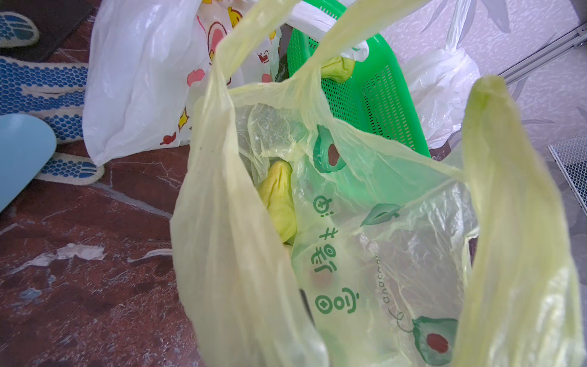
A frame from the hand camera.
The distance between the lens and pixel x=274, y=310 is 0.066 meters.
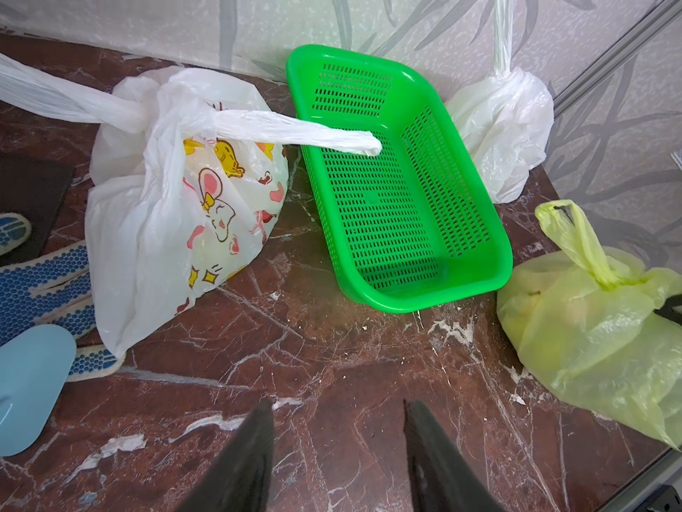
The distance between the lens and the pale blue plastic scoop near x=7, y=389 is 0.227 meters.
